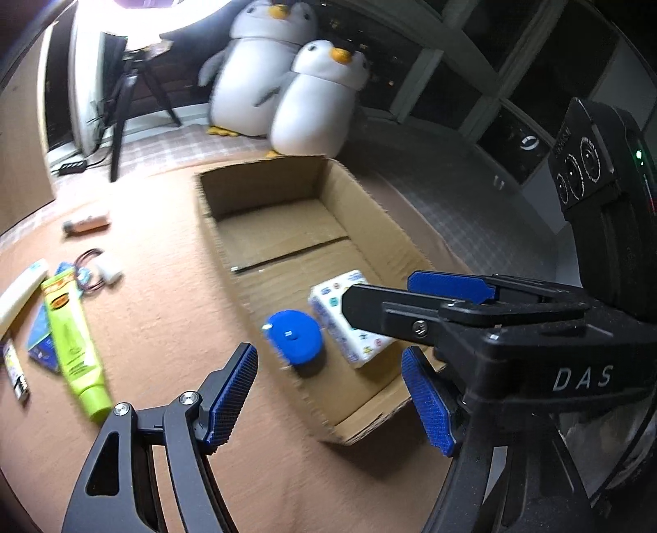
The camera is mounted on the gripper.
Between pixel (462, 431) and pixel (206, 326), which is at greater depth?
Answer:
pixel (206, 326)
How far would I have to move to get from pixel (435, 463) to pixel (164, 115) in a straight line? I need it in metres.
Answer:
0.675
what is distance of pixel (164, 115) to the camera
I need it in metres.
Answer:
0.333
